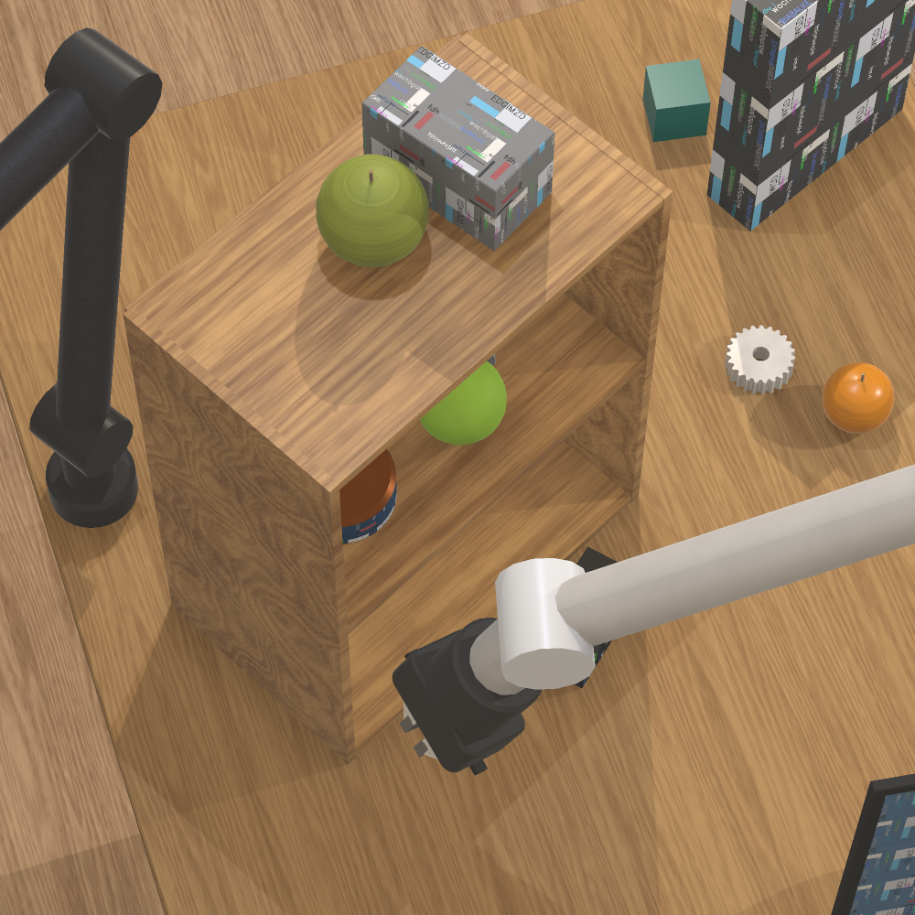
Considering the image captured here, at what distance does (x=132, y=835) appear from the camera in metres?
3.19

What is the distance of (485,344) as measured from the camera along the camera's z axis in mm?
2075

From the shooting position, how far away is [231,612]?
2352 mm

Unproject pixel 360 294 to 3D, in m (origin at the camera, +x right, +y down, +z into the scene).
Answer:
(-0.067, -0.113, 2.095)

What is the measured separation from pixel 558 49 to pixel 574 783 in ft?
2.38

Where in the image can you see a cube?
[676,100]

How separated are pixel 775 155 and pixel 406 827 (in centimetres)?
66.0

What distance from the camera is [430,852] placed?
2.35 m

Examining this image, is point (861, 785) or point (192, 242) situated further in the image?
point (192, 242)

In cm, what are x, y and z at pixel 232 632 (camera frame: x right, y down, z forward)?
(-17.7, 13.8, 238.5)

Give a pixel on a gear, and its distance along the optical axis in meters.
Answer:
(757, 370), 2.554 meters

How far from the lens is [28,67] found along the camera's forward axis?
3699 millimetres

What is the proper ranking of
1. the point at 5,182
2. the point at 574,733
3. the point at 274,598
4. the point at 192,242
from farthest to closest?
the point at 192,242, the point at 574,733, the point at 274,598, the point at 5,182

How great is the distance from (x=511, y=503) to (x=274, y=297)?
1.527 ft

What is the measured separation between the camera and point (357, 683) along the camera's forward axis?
241.7 centimetres

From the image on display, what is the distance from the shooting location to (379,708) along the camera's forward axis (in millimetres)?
2406

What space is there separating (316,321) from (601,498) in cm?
48.9

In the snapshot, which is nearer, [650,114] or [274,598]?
[274,598]

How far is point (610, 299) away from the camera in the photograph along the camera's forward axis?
7.540ft
